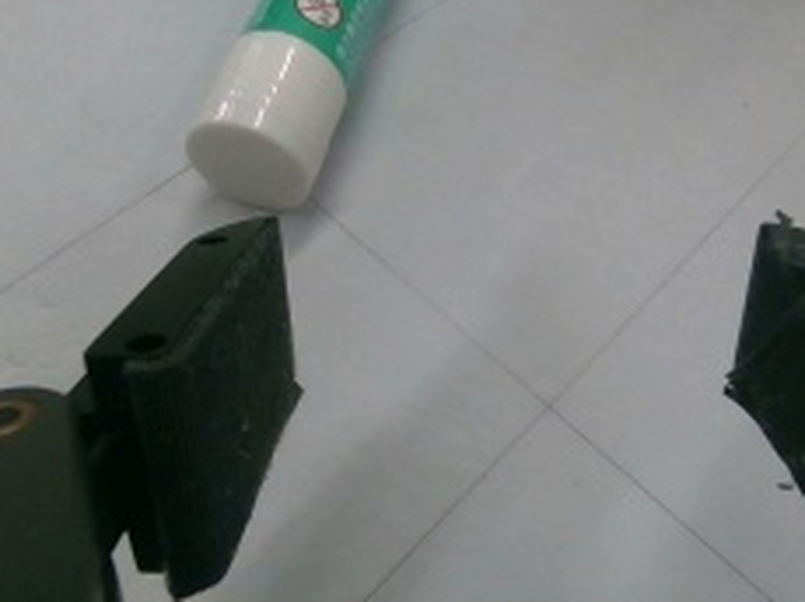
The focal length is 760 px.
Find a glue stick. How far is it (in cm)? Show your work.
Position in the image: (278, 99)
Edge pixels: (248, 30), (356, 79)
Apparent size = √((356 - 248)² + (79 - 30)²) = 119 px
Physical size ≈ 2.3 cm
Depth = focal length · physical size / apparent size = 760 · 2.3 / 119 = 14.7 cm
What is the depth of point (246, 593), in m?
0.128
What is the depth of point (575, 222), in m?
0.170
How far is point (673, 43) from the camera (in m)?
0.199
